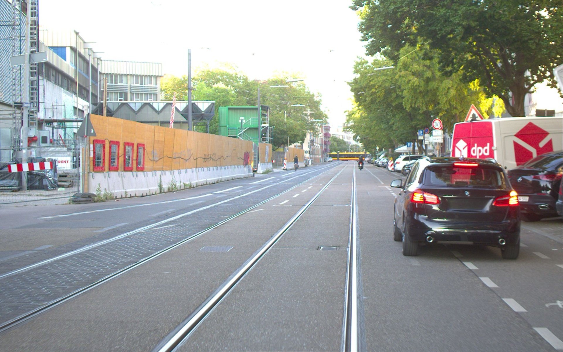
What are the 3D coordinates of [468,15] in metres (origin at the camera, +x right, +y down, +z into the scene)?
(5.48, -4.51, 29.09)

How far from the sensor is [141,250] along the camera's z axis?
16.2m

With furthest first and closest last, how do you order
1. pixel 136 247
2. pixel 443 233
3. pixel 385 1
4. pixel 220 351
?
pixel 385 1
pixel 136 247
pixel 443 233
pixel 220 351

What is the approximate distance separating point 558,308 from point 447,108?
4857 centimetres

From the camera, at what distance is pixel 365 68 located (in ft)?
229

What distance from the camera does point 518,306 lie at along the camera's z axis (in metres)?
10.5

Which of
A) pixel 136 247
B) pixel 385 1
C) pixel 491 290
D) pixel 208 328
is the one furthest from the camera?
pixel 385 1

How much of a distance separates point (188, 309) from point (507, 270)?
5684 mm

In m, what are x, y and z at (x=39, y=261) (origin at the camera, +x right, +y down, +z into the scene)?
(-3.51, 1.30, 14.72)

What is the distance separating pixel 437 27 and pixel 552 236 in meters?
13.4

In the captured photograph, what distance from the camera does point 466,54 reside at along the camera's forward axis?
4018 centimetres

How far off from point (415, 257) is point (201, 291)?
504 cm

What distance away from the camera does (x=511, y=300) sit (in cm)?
1087

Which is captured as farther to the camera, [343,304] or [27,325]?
[343,304]

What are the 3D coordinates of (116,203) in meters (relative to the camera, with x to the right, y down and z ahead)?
(-5.23, 0.99, 32.14)

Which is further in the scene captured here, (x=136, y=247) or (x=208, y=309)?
(x=136, y=247)

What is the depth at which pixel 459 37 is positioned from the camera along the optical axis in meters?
34.0

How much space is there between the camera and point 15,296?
11.1 m

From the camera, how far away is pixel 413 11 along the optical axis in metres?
33.0

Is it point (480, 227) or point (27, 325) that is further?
point (480, 227)

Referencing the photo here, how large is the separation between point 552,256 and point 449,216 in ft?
7.22

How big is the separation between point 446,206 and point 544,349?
688 cm

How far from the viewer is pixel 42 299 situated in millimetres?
10758
